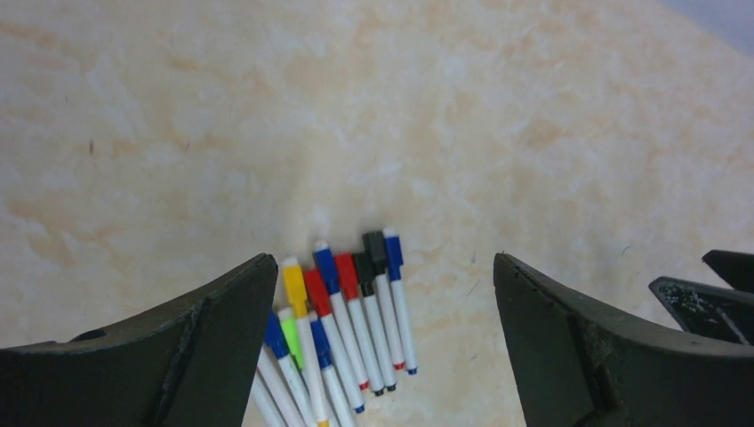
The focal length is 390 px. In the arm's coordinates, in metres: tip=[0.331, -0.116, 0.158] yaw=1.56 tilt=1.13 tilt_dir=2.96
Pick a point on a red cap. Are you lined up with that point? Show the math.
Red cap: pixel (312, 279)
Spot straight below the gripper: (317, 281)
Error right in the picture ~ -0.004 m
Error up in the picture ~ 0.001 m
Picture right, in the arm's axes = (cos(yaw), sin(yaw)) = (cos(1.56), sin(1.56)) = (0.011, 1.000)
Picture up, in the arm's axes = (-sin(yaw), cos(yaw)) = (-1.000, 0.011)
Move = error right * picture right + error up * picture up = -0.004 * (0.011, 1.000) + 0.001 * (-1.000, 0.011) = (-0.001, -0.004) m
Target = tip + move = (0.331, -0.116) + (-0.001, -0.004) = (0.330, -0.120) m
Distance to move = sqrt((-0.001)**2 + (-0.004)**2) = 0.004 m
Lined up (within 0.02 m)? 0.004 < 0.02, so yes
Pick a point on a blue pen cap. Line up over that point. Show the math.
Blue pen cap: pixel (317, 329)
Spot straight below the gripper: (317, 281)
Error right in the picture ~ 0.002 m
Error up in the picture ~ -0.032 m
Picture right, in the arm's axes = (cos(yaw), sin(yaw)) = (cos(1.56), sin(1.56)) = (0.011, 1.000)
Picture up, in the arm's axes = (-sin(yaw), cos(yaw)) = (-1.000, 0.011)
Move = error right * picture right + error up * picture up = 0.002 * (0.011, 1.000) + (-0.032) * (-1.000, 0.011) = (0.032, 0.002) m
Target = tip + move = (0.331, -0.116) + (0.032, 0.002) = (0.363, -0.114) m
Distance to move = sqrt(0.032**2 + 0.002**2) = 0.032 m
Lined up to begin with (within 0.02 m)? 0.032 >= 0.02, so no
